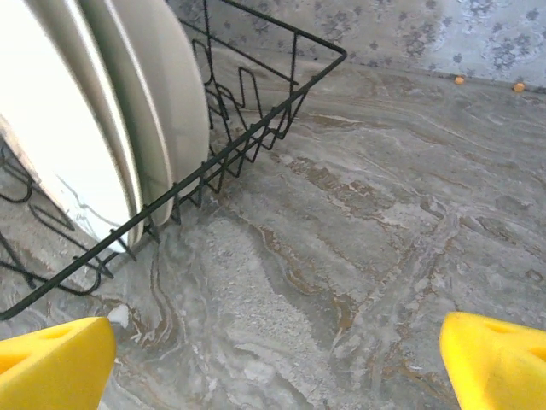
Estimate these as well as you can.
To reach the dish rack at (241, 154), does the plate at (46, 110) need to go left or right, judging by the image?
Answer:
Right.
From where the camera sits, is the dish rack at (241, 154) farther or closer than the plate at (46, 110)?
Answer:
Farther.
